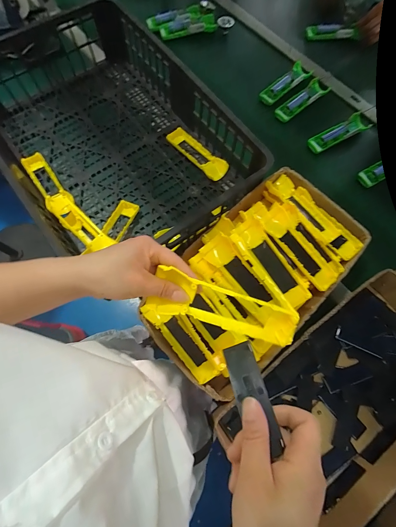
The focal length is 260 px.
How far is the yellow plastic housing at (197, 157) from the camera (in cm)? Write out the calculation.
Opposite edges: (173, 131), (224, 177)
Physical size ≈ 16.2 cm
Apparent size = √((224 - 173)² + (177 - 131)²) = 69 px
Distance = focal length · physical size / apparent size = 260 · 16.2 / 69 = 61.0 cm
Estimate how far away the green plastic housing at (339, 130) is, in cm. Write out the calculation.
Opposite edges: (308, 147), (365, 119)
Physical size ≈ 16.0 cm
Apparent size = √((365 - 308)² + (147 - 119)²) = 64 px
Distance = focal length · physical size / apparent size = 260 · 16.0 / 64 = 65.0 cm
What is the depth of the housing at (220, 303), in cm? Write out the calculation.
Opposite edges: (146, 299), (298, 322)
Physical size ≈ 16.9 cm
Apparent size = √((298 - 146)² + (322 - 299)²) = 154 px
Distance = focal length · physical size / apparent size = 260 · 16.9 / 154 = 28.5 cm
